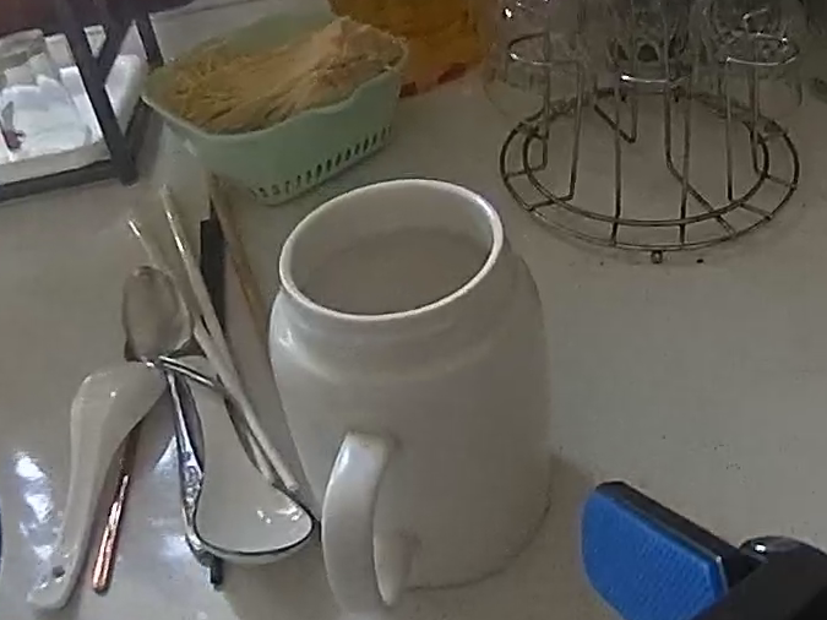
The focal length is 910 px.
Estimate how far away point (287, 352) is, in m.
0.271
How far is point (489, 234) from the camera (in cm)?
26.6
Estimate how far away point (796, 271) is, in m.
0.388
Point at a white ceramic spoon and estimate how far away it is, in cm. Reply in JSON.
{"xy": [110, 397], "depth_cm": 42.0}
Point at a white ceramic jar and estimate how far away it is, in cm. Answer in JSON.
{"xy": [411, 370], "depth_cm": 24.8}
